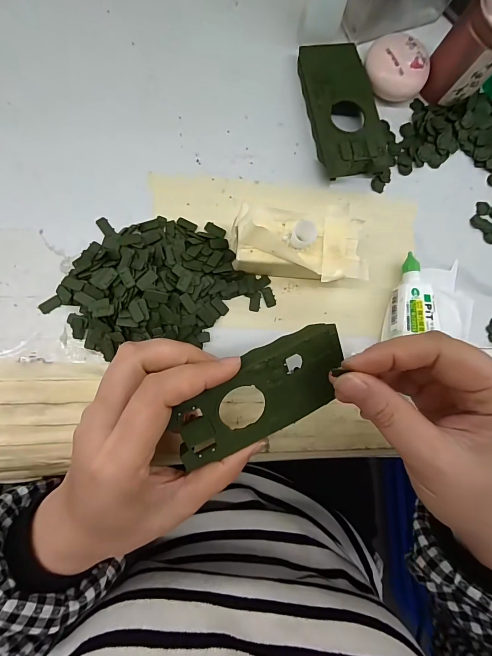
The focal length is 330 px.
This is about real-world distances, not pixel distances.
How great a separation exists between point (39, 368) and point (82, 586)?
0.448 ft

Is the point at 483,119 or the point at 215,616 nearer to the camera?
the point at 215,616

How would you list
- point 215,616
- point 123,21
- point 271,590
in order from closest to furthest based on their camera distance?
point 215,616, point 271,590, point 123,21

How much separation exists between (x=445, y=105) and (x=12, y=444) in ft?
1.300

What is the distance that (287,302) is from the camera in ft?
0.790

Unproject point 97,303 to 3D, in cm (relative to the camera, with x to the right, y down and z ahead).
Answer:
(-9.6, -1.6, 21.5)

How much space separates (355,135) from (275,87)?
74mm

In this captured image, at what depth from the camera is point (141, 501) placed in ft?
0.520

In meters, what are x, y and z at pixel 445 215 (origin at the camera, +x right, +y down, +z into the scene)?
(0.158, -0.089, 0.264)

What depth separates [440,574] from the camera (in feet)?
0.622

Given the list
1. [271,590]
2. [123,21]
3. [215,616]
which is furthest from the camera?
[123,21]

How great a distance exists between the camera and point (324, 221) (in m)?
0.215

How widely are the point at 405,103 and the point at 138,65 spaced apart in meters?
0.209

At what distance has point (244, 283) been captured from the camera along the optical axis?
235 millimetres

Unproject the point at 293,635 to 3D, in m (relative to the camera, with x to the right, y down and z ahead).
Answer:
(0.027, 0.178, 0.193)

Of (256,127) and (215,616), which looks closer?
(215,616)

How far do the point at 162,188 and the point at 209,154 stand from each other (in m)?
0.044

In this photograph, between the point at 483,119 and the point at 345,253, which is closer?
the point at 345,253

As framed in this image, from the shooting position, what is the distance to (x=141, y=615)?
192 mm

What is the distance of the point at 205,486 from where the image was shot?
180mm

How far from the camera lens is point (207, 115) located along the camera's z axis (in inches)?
9.80

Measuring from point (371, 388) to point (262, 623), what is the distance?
15.9 centimetres

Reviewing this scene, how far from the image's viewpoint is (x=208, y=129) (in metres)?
0.247
